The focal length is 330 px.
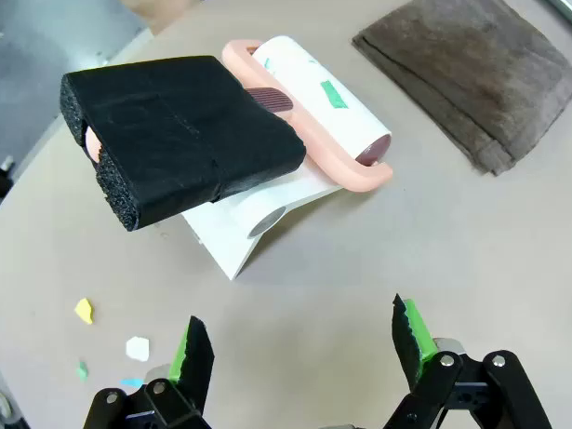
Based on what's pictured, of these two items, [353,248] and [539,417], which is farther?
[353,248]

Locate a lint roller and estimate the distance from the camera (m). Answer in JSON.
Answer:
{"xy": [316, 101], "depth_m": 0.186}

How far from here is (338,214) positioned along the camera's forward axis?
240mm

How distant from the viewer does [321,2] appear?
0.271 meters

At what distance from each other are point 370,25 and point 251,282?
0.235 m

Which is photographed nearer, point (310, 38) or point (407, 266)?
point (407, 266)

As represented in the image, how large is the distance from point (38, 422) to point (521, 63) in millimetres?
612

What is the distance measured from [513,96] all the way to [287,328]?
26.1 centimetres

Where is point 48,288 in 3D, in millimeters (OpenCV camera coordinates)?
(-233, 69, 267)

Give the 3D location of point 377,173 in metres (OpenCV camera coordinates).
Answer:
(0.050, -0.023, 0.181)

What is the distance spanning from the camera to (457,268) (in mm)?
221

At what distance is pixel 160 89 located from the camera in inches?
4.98

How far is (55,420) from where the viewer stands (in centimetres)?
24.8

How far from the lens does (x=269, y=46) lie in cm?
19.8

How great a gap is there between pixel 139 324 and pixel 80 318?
0.069 metres

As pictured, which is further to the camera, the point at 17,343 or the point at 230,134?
the point at 17,343

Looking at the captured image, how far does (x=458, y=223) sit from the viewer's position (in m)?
0.226

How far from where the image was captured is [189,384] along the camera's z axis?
100 millimetres
